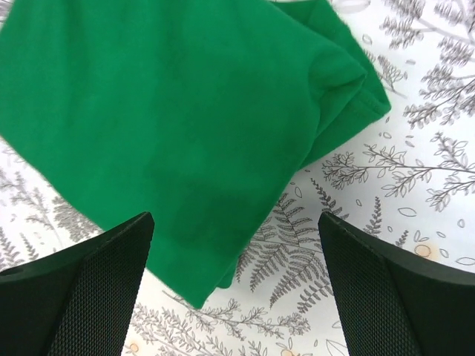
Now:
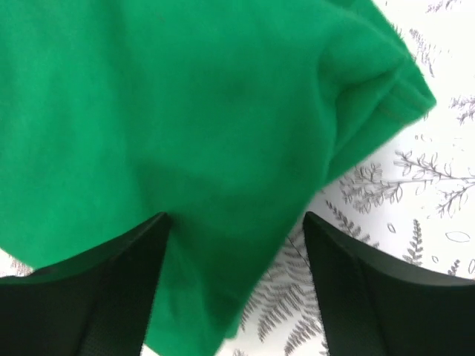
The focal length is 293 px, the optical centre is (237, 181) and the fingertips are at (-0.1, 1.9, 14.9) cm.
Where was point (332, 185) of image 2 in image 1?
[316, 166]
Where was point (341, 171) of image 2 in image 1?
[322, 154]
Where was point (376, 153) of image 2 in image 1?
[350, 144]
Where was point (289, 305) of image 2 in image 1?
[277, 262]
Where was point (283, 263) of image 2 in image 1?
[275, 227]
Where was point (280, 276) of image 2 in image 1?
[271, 237]
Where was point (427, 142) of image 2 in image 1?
[388, 138]
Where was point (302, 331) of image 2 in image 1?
[285, 284]
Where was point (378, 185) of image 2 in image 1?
[351, 168]
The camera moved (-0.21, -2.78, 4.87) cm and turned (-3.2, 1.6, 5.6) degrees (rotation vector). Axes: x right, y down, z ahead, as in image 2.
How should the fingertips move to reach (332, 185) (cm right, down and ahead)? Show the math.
In image 1: (316, 166)
Lens distortion: small
With the camera's turn undone = (316, 166) rotated by (3.2, -1.6, -5.6) degrees = (305, 142)
Disparity in y = 142 - 185 = -43 px
Pixels from centre = 142 - 181 = -39 px
Depth = (focal length * move down - pixels from centre * move ahead) / disparity = (293 * (-2.78) - (-39) * 4.87) / (-43) = (-814.54 - (-189.93)) / (-43) = -624.61 / (-43) = 14.5 cm
Right of the camera = (x - centre x) * depth / focal length = (332 - 237) * 14.5 / 293 = 4.7 cm
Down from the camera = (y - centre y) * depth / focal length = (185 - 181) * 14.5 / 293 = 0.2 cm
From the fingertips = (right, down, depth) - fingertips = (4.7, 0.2, 14.5) - (-0.1, 1.9, 14.9) = (4.8, -1.7, -0.4) cm
If I closed now, would that point be between the fingertips? maybe
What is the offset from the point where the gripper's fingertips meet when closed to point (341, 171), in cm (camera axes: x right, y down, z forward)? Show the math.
In image 1: (322, 154)
Lens distortion: small
With the camera's turn undone = (322, 154) rotated by (3.2, -1.6, -5.6) degrees = (310, 130)
Disparity in y = 130 - 171 = -41 px
Pixels from centre = 130 - 181 = -51 px
Depth = (focal length * move down - pixels from centre * move ahead) / disparity = (293 * (-2.78) - (-51) * 4.87) / (-41) = (-814.54 - (-248.37)) / (-41) = -566.17 / (-41) = 13.8 cm
Right of the camera = (x - centre x) * depth / focal length = (341 - 237) * 13.8 / 293 = 4.9 cm
Down from the camera = (y - centre y) * depth / focal length = (171 - 181) * 13.8 / 293 = -0.5 cm
From the fingertips = (right, down, depth) - fingertips = (4.9, -0.5, 13.8) - (-0.1, 1.9, 14.9) = (5.0, -2.4, -1.1) cm
If I closed now, would that point be between the fingertips? no
